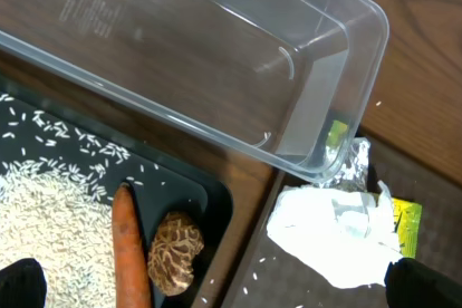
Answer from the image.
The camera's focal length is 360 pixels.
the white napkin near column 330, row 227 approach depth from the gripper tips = 18 cm
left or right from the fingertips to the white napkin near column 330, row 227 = right
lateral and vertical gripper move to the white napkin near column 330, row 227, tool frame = right 10 cm; down 12 cm
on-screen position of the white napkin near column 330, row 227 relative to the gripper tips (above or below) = above
